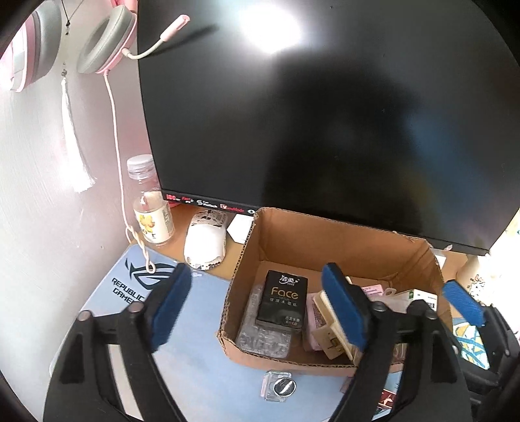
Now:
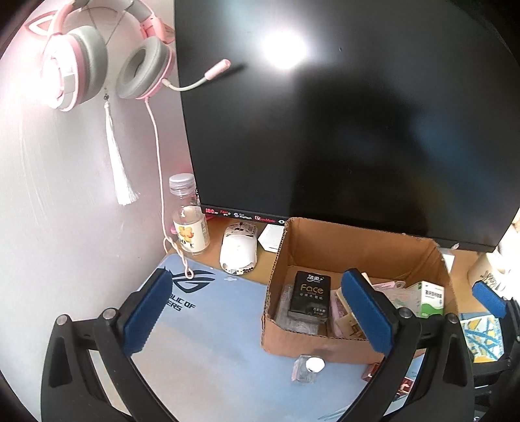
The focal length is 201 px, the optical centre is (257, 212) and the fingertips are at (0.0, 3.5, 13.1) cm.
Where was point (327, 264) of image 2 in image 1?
[304, 261]
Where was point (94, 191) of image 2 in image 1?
[49, 177]
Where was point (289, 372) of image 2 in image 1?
[258, 387]
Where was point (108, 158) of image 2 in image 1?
[64, 141]
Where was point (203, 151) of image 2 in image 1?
[161, 127]
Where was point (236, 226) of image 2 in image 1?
[203, 214]
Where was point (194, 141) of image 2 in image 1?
[151, 116]
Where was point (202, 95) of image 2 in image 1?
[161, 61]
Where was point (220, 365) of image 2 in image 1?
[182, 372]
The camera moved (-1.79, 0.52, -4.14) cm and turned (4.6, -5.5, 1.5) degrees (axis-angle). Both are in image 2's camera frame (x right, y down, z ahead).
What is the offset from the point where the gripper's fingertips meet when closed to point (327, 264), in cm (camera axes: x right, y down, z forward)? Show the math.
In image 1: (304, 261)
Lens distortion: too large to triangulate
Depth ~ 29.7 cm
Right of the camera ~ 11.0 cm
Down from the camera ~ 8.2 cm
From the fingertips = (right, down, depth) - fingertips = (11.0, 8.2, 29.7) - (0.0, 3.5, 13.1) = (11.0, 4.7, 16.6) cm
Would the fingertips close on that exact spot? no
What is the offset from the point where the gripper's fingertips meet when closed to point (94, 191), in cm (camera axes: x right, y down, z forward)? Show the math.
In image 1: (49, 177)
Lens distortion: too large to triangulate
Depth ~ 21.5 cm
Right of the camera ~ -23.3 cm
Down from the camera ~ -3.0 cm
From the fingertips = (right, down, depth) - fingertips = (-23.3, -3.0, 21.5) - (0.0, 3.5, 13.1) = (-23.3, -6.5, 8.4) cm
Would the fingertips close on that exact spot? no
